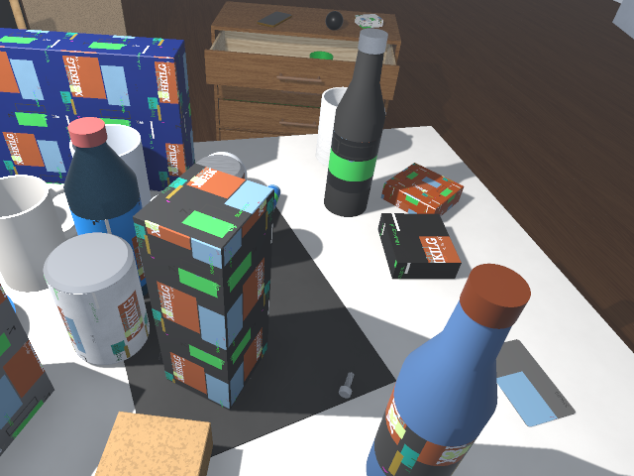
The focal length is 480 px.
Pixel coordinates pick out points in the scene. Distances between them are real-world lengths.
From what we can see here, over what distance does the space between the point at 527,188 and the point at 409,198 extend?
1.981m

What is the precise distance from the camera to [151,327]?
481mm

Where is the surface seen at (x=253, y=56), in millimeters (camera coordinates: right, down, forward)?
(-222, -628, 1638)

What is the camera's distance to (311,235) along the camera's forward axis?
615 mm

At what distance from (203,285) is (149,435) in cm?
13.5

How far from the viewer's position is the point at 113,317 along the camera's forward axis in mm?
404

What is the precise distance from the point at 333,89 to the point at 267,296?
0.410 m

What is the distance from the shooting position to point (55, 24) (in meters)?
2.085

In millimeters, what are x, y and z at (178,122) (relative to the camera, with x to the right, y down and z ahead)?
(-172, -144, 583)

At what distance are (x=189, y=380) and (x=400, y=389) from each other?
202 millimetres

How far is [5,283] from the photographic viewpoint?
0.506 metres

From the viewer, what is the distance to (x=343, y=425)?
0.428m

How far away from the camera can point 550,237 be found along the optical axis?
2142 millimetres

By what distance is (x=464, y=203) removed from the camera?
69.7cm

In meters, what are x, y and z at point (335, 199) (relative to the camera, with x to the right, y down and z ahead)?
(0.024, -0.050, 0.637)

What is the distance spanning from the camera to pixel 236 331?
0.370 metres
